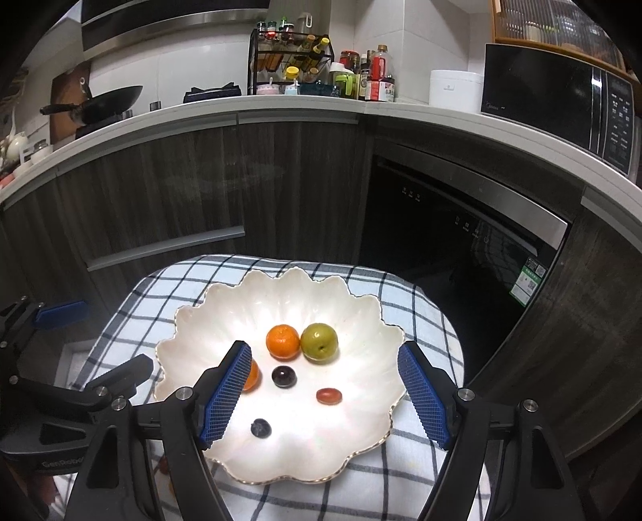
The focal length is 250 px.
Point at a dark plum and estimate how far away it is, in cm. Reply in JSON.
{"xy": [284, 377], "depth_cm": 26.4}
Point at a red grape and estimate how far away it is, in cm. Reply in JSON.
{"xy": [328, 396], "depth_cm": 25.2}
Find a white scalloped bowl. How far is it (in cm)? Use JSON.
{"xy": [193, 325], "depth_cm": 28.7}
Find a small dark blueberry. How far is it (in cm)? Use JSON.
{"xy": [261, 428], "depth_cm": 21.6}
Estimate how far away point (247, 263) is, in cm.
47.7
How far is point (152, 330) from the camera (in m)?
0.318
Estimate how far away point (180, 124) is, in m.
0.461
